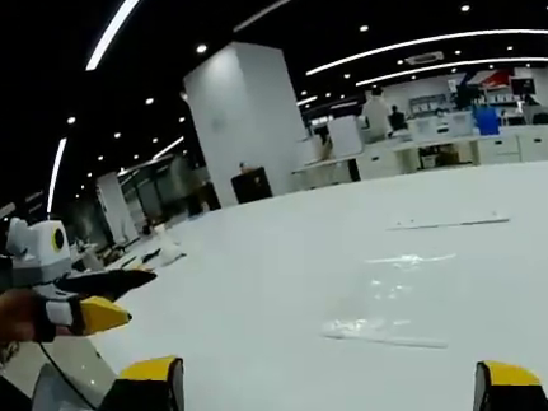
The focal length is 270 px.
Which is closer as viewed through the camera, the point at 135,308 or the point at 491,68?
the point at 135,308

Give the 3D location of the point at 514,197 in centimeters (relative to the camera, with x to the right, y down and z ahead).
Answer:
(62.1, -3.9, 49.6)

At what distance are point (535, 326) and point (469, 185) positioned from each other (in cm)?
66.9

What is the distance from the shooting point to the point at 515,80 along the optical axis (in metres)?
2.98

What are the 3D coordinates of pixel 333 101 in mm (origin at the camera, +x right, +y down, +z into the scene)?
(1323, -2512, 5946)

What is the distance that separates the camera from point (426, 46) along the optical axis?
14.426 feet

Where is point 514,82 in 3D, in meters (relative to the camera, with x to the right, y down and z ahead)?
(4.120, -2.465, 3.000)

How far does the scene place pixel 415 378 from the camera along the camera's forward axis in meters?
0.20

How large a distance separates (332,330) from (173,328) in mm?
332

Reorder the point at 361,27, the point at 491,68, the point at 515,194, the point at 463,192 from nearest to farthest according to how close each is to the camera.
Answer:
the point at 515,194 → the point at 463,192 → the point at 361,27 → the point at 491,68

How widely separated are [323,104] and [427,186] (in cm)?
568.5

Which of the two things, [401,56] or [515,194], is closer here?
[515,194]

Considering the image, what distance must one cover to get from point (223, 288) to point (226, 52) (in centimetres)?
290.9

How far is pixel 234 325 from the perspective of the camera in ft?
1.42

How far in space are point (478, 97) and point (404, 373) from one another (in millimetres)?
7019

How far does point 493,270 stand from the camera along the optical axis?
300 millimetres

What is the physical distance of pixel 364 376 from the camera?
0.24 metres

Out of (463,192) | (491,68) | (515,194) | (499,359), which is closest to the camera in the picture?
(499,359)

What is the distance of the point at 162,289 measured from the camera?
71.3cm

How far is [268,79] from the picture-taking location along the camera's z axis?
306.5 cm

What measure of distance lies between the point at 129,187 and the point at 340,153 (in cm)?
511.5

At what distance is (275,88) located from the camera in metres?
3.14

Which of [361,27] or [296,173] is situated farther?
[361,27]
